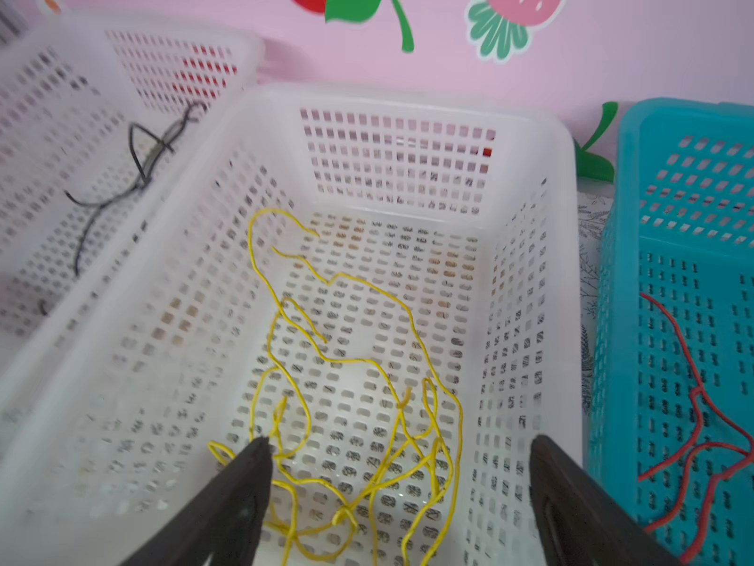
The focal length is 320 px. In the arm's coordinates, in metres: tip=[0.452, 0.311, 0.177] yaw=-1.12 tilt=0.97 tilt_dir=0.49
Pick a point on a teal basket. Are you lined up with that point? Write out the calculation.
Teal basket: pixel (737, 115)
Spot straight below the gripper: (411, 460)
Gap right in the image ≈ 0.227 m
Gap up in the image ≈ 0.187 m
Image right, in the arm's axes = (cos(yaw), sin(yaw)) = (cos(-1.12), sin(-1.12)) = (0.436, -0.900)
Image up, in the arm's axes = (-sin(yaw), cos(yaw)) = (0.900, 0.436)
Move = gap right · image right + gap up · image up = 0.227 · (0.436, -0.900) + 0.187 · (0.900, 0.436) = (0.267, -0.123) m
Target = tip + move = (0.452, 0.311) + (0.267, -0.123) = (0.719, 0.188) m
Length of the move = √(0.267² + (-0.123)²) = 0.294 m
Lined up (within 0.02 m)? 0.294 ≥ 0.02, so no
